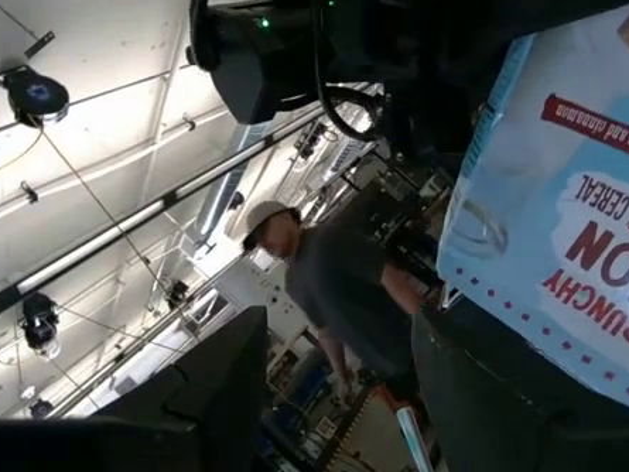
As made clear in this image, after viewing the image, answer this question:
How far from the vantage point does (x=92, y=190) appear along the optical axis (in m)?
3.44

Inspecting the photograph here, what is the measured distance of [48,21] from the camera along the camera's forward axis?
7.430 feet

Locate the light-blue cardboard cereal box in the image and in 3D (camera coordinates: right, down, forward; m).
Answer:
(607, 255), at (0.132, 0.009, 0.209)

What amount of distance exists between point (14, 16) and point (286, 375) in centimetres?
300.0

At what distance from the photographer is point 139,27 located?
9.178ft

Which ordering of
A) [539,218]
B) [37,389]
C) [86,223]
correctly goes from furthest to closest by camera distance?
[37,389], [86,223], [539,218]

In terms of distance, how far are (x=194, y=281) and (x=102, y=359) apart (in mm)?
1339

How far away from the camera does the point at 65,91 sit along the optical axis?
239.9 centimetres

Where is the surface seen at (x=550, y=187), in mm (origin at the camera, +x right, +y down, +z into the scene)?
(111, -23, 218)

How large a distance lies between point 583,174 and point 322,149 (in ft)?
16.84

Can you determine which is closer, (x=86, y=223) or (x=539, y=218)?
(x=539, y=218)

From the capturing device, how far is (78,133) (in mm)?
2973

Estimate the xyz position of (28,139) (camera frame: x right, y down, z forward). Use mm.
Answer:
(-1686, -571, 2636)

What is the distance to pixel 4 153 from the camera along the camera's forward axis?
255.9 cm

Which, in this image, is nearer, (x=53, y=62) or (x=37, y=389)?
(x=53, y=62)

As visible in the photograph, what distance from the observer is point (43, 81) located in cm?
232.3

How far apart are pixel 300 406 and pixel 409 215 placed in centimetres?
208.7

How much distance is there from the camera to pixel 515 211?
0.758 feet
